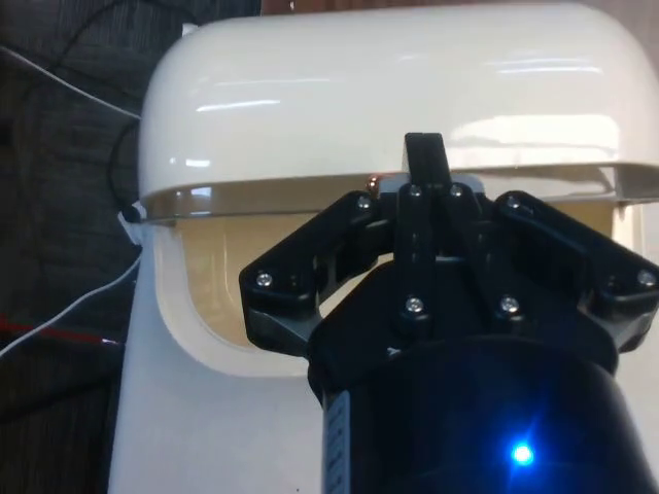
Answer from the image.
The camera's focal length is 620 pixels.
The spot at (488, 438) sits 107 millimetres from the camera.
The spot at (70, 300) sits 1476 millimetres from the camera.
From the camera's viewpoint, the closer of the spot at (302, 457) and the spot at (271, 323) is the spot at (271, 323).
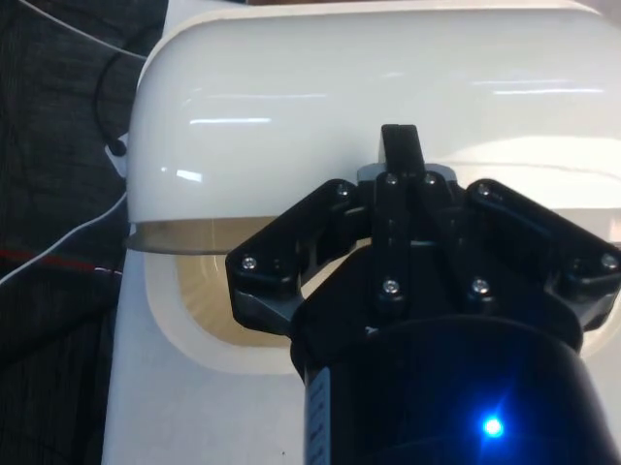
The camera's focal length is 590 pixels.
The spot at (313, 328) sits 139 millimetres from the camera.
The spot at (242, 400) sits 581 millimetres from the camera.
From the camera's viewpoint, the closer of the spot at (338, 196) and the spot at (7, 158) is the spot at (338, 196).
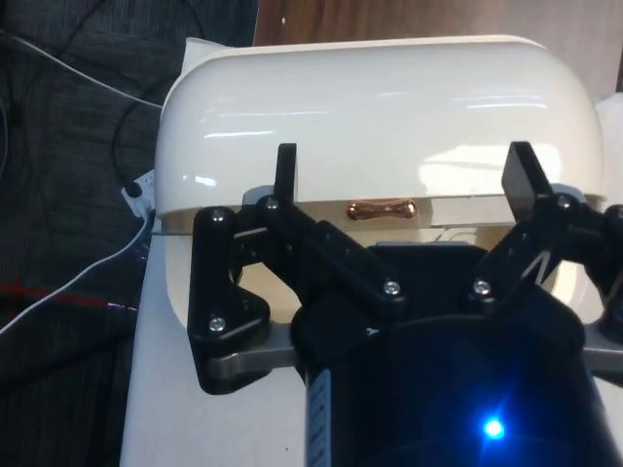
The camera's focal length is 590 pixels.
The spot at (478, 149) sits 396 millimetres from the camera.
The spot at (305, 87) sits 411 millimetres from the camera.
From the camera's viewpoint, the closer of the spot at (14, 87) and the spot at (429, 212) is the spot at (429, 212).
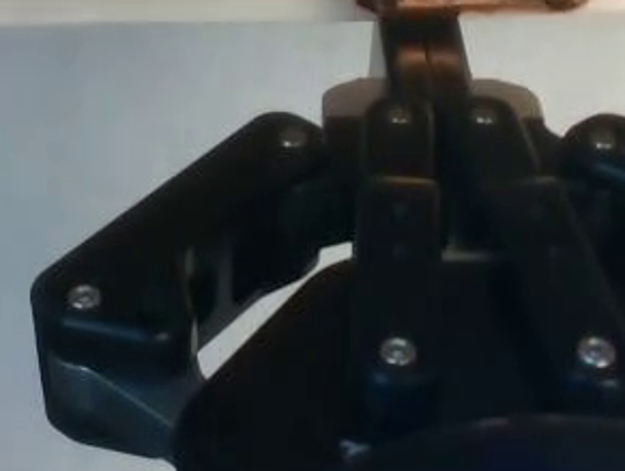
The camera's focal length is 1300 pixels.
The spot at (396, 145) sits 177 millimetres from the camera.
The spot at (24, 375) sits 467 millimetres from the camera.
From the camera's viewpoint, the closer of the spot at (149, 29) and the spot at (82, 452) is the spot at (149, 29).
